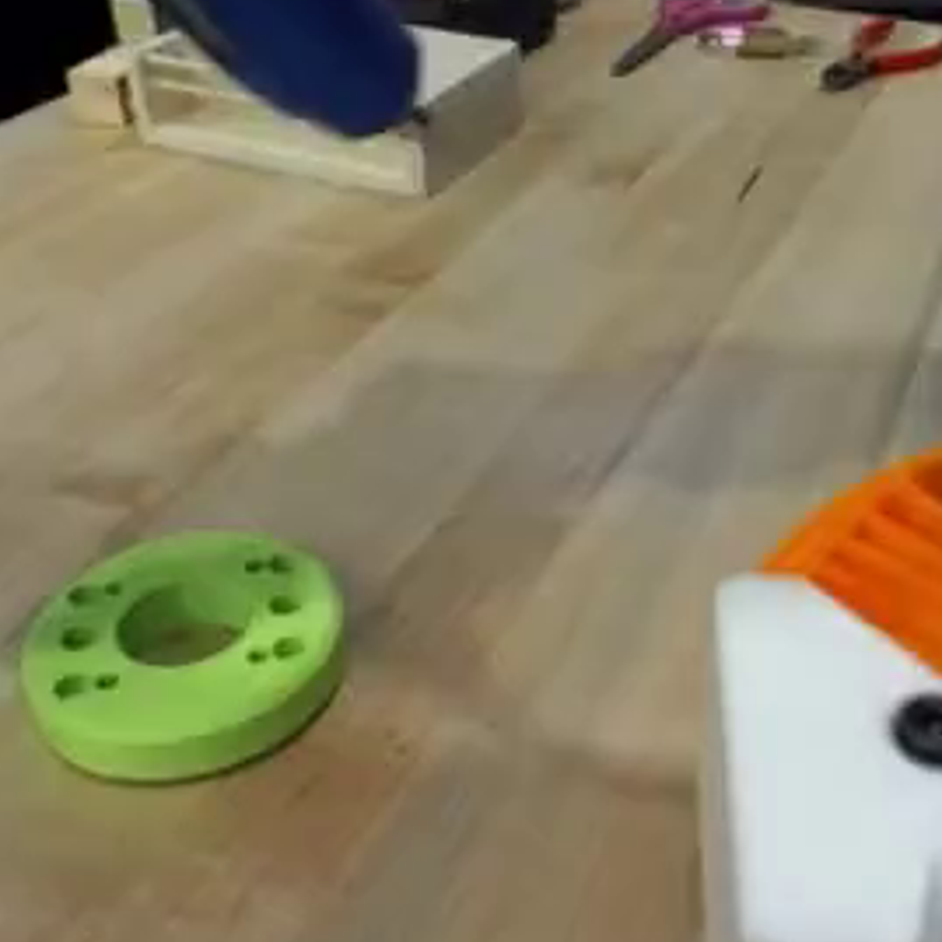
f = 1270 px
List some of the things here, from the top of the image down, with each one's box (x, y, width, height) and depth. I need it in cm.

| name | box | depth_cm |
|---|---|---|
| white wooden box | [130, 28, 392, 168] | 68.5 |
| lime green plastic ring | [21, 532, 322, 249] | 38.2 |

